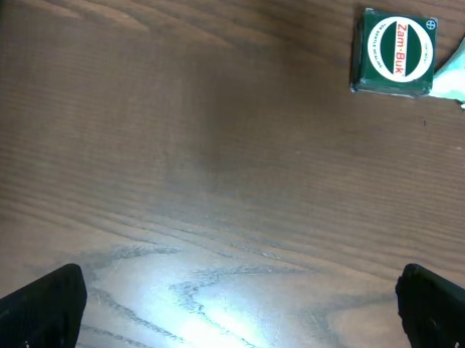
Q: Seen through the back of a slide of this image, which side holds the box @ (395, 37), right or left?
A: Left.
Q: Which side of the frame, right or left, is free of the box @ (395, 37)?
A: Left.
